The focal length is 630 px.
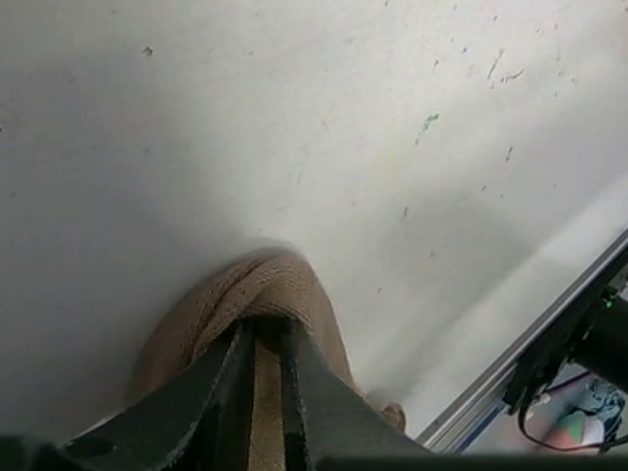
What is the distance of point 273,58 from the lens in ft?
0.391

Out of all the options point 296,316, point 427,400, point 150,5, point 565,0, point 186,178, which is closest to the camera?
point 150,5

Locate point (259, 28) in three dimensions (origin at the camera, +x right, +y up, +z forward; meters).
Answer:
(-0.010, 0.037, 0.113)

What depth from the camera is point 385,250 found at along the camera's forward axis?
0.197 metres

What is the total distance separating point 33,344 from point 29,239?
22 millimetres

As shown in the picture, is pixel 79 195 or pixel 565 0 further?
pixel 565 0

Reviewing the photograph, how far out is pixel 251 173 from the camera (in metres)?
0.131

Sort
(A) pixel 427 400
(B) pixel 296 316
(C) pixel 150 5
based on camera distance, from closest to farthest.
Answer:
(C) pixel 150 5 → (B) pixel 296 316 → (A) pixel 427 400

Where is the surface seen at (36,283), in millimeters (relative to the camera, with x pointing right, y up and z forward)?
(-46, -8, 103)

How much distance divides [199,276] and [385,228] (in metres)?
0.072

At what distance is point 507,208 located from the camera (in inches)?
10.36

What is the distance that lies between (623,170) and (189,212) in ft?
1.120

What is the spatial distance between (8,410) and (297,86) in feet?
0.272

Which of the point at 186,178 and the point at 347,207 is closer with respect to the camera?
the point at 186,178

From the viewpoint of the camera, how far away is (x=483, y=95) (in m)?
0.194

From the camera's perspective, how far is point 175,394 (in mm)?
94

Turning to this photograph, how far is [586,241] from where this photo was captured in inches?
16.39

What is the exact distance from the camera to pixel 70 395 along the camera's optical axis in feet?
0.403

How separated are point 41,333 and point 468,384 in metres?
0.307

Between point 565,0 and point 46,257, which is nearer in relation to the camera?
point 46,257

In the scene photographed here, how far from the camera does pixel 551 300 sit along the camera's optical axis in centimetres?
43.2

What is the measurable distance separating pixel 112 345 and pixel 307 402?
52 mm

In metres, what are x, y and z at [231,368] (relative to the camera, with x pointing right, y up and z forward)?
(-0.015, -0.024, 0.112)
